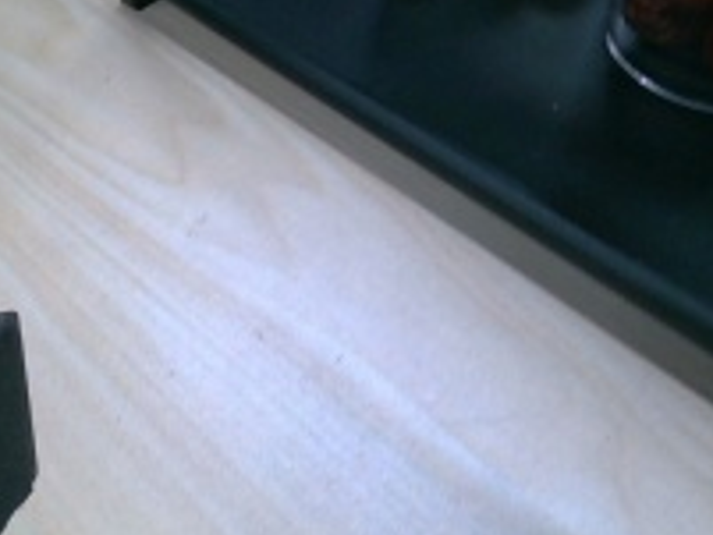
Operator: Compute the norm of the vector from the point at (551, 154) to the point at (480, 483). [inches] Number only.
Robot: 3.2
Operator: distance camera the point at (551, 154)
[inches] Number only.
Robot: 7.3
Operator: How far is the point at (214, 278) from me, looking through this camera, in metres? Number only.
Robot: 0.184
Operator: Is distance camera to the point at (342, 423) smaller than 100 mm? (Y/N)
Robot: N
